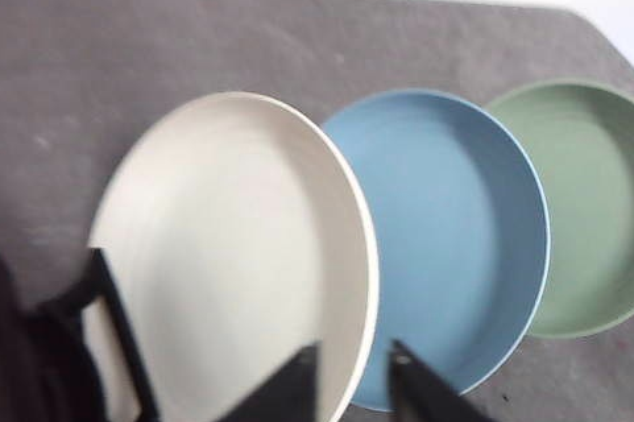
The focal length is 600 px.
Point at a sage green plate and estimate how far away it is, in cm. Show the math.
Location: (609, 165)
Edge pixels: (576, 80), (621, 320)
Span in pixels = sqrt((621 - 576)**2 + (320 - 80)**2) = 244 px
True span ~ 18.8 cm
Distance = focal length * true span / span in pixels = 600 * 18.8 / 244 = 46.2 cm
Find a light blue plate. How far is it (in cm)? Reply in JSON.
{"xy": [451, 186], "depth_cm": 38.9}
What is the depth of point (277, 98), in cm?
59.3
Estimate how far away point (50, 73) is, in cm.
50.0
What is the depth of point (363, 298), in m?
0.250
